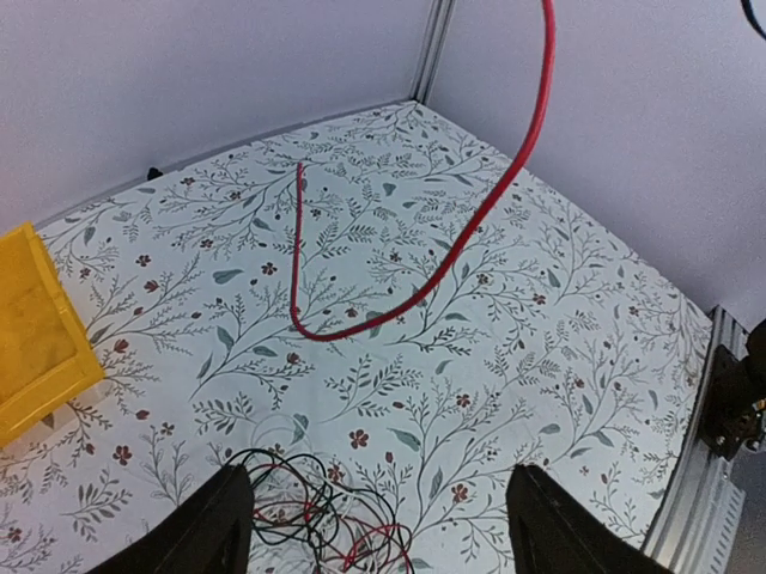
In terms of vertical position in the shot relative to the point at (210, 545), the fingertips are further up.
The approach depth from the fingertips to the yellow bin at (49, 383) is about 4.8 inches.
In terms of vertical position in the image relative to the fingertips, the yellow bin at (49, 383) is further up.
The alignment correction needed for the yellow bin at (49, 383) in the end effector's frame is 10.4 inches to the left and 3.6 inches down.
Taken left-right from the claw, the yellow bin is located 10.4 inches to the left.
